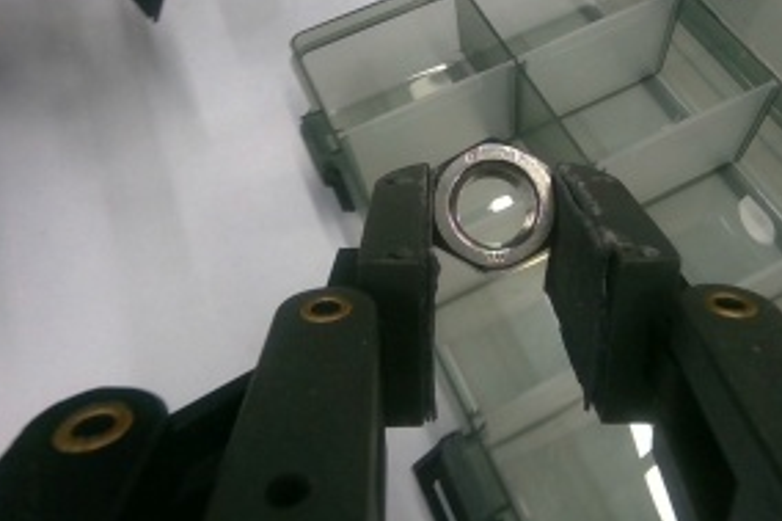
**Question:** Would the shiny steel nut make it through a 0.03 metres-wide passage? (yes/no)
**Answer:** Yes.

